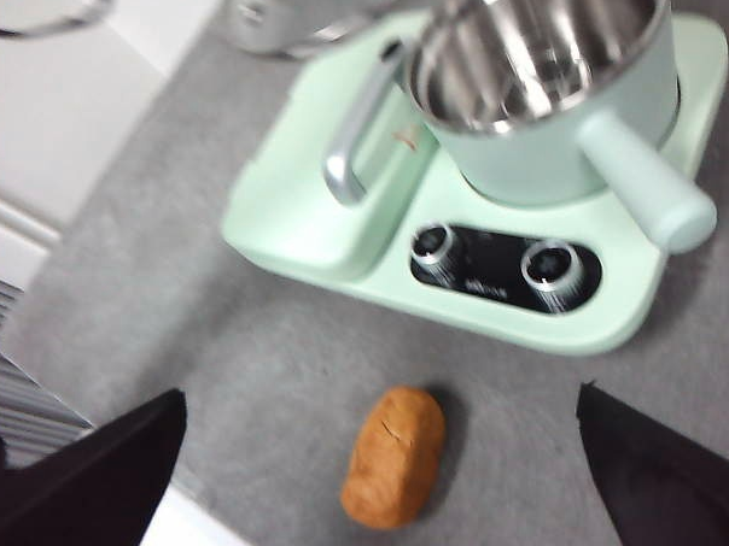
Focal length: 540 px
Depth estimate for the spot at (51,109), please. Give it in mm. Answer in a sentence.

The camera's distance to the spot at (51,109) comes out to 1357 mm.

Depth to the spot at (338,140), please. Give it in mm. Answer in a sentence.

The scene depth at the spot at (338,140) is 393 mm.

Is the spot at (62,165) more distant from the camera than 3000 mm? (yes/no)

No

